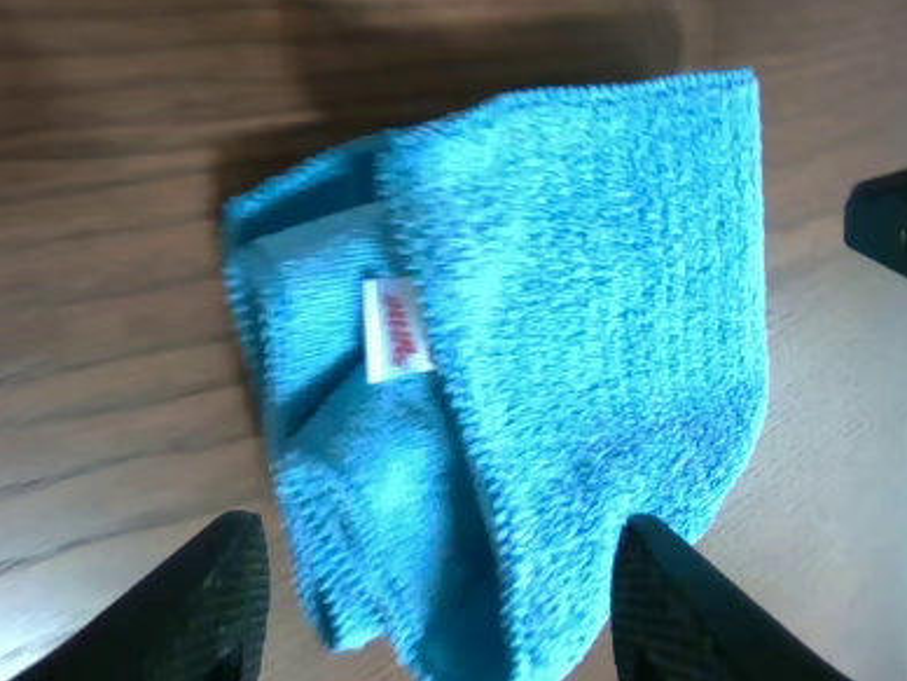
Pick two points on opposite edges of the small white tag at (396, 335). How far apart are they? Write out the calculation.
Physical size ≈ 2.0 cm
Endpoints: (394, 278), (398, 374)
Size in the image = √((398 − 394)² + (374 − 278)²) = 96 px
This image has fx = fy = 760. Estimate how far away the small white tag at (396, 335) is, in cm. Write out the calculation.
Depth = focal length × physical size / size in the image = 760 × 2.0 / 96 = 15.8 cm
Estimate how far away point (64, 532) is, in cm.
14.9
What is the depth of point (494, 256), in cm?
16.1
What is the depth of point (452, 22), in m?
0.19
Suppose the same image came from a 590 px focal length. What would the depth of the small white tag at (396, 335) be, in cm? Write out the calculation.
Depth = focal length × physical size / size in the image = 590 × 2.0 / 96 = 12.3 cm
